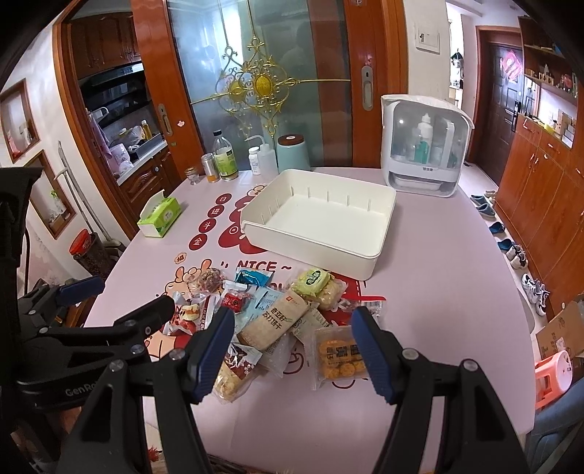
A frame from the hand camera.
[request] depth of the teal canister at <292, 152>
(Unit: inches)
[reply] 26.3 in, roughly.
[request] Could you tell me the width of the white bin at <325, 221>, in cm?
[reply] Roughly 32.9 cm.
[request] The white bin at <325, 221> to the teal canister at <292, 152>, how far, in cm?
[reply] 27.5 cm
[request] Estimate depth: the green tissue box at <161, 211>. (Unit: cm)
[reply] 59.8 cm.
